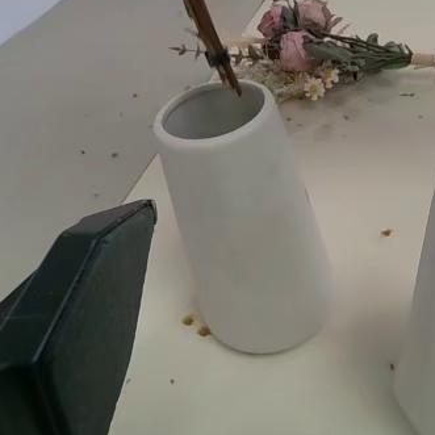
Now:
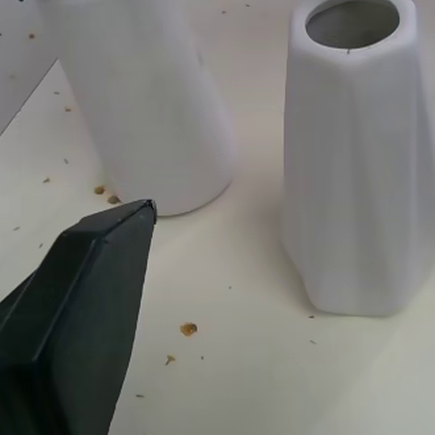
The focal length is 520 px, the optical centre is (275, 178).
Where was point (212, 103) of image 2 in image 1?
[316, 237]
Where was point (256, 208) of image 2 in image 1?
[358, 347]
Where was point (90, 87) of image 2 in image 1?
[203, 226]
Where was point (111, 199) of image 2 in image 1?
[200, 328]
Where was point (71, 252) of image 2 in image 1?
on the gripper
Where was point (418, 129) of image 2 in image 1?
out of view
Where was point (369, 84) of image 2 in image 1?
out of view
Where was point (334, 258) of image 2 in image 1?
out of view
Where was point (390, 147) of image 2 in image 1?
out of view
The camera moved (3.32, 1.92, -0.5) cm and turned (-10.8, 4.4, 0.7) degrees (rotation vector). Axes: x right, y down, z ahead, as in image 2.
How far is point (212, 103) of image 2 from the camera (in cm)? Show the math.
In image 1: (316, 237)
Lens distortion: small
Corrected for the turn = (316, 237) rotated by (10.8, -4.4, -0.7) degrees = (276, 138)
Disparity in x = 276 − 212 = 64 px
Pixels from centre = 276 − 275 = 1 px
Depth = (focal length × move right − pixels from centre × move ahead) ÷ disparity = (520 × 3.32 − 1 × (-0.5)) ÷ 64 = (1726.4 − (-0.5)) ÷ 64 = 1726.9 ÷ 64 = 27.0 cm
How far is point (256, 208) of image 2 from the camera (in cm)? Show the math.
In image 1: (358, 347)
Lens distortion: small
Corrected for the turn = (358, 347) rotated by (10.8, -4.4, -0.7) degrees = (316, 242)
Disparity in x = 316 − 256 = 60 px
Pixels from centre = 316 − 275 = 41 px
Depth = (focal length × move right − pixels from centre × move ahead) ÷ disparity = (520 × 3.32 − 41 × (-0.5)) ÷ 60 = (1726.4 − (-20.5)) ÷ 60 = 1746.9 ÷ 60 = 29.1 cm
